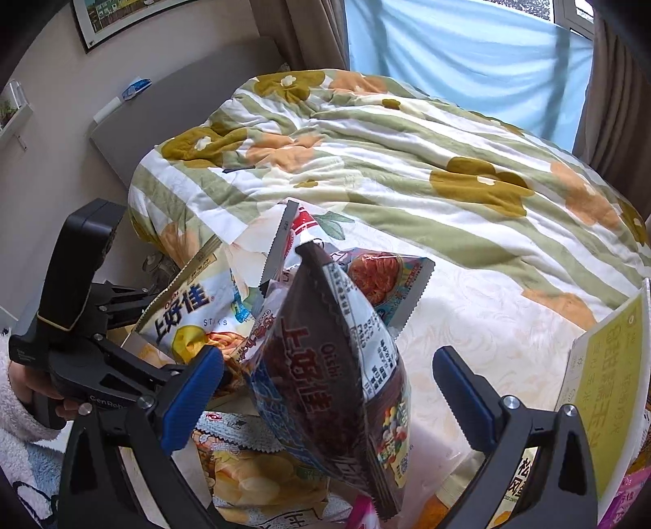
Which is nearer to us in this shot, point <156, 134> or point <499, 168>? Point <499, 168>
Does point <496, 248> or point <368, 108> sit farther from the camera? Point <368, 108>
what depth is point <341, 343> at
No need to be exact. 0.07 m
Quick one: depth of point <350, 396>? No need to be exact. 0.07 m
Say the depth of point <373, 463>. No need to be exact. 0.07 m
